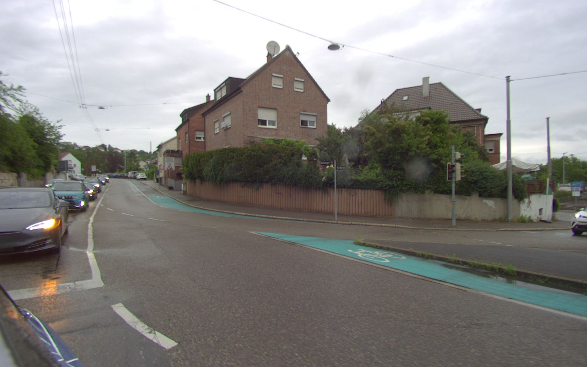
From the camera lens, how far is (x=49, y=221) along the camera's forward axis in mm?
6640

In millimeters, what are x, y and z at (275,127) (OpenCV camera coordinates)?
(-1111, -4518, 26095)

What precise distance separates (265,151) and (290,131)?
24.0 feet

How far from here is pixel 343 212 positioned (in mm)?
18729

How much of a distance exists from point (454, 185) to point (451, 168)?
102 cm

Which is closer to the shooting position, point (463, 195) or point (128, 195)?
point (463, 195)

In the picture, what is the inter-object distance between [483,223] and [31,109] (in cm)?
6117

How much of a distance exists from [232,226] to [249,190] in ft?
28.2

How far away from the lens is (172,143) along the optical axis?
2052 inches

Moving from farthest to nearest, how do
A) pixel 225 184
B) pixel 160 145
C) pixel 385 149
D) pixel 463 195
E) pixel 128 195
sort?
pixel 160 145 → pixel 128 195 → pixel 225 184 → pixel 463 195 → pixel 385 149

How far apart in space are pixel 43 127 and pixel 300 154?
4720 cm

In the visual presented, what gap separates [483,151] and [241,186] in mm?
18838

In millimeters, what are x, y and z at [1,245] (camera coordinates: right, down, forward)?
(-5537, 1188, 5887)

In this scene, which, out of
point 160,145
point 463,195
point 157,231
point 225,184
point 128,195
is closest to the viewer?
point 157,231

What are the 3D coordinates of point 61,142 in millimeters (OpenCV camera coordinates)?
(-36584, -6327, 49177)

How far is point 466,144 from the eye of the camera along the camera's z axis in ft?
72.5

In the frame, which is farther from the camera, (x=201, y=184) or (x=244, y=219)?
(x=201, y=184)

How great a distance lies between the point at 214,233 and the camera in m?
10.4

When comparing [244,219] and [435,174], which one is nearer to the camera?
[244,219]

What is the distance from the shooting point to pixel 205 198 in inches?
992

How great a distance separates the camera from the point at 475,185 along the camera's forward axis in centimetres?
1835

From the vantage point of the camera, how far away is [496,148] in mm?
31835

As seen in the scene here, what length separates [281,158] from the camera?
19656mm
